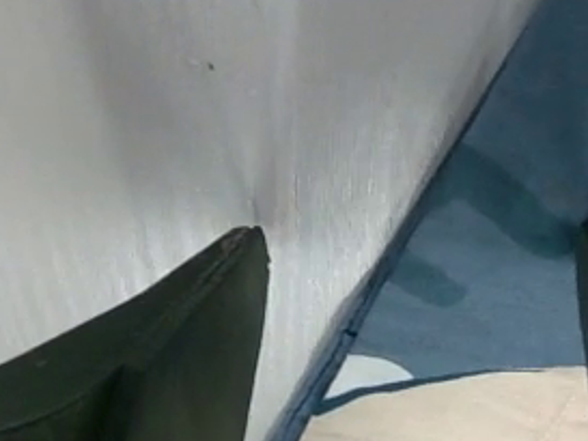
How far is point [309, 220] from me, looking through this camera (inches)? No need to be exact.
6 inches
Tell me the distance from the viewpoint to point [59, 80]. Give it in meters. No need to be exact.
0.13 meters
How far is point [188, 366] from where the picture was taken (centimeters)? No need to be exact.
10 centimeters
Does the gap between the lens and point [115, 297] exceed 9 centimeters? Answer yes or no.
yes
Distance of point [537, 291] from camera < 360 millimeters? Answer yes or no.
yes
